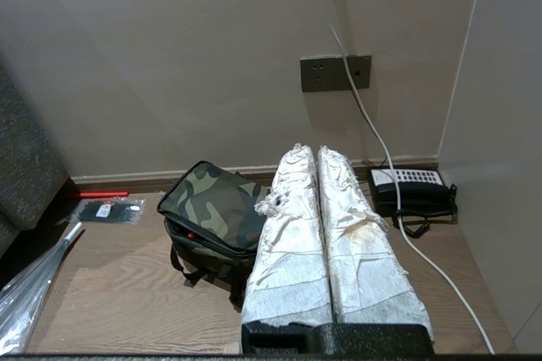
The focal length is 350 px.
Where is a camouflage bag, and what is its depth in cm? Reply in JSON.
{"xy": [211, 210], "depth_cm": 82.3}
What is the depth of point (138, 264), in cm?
93.7
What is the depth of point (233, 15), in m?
0.790
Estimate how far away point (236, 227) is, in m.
0.785
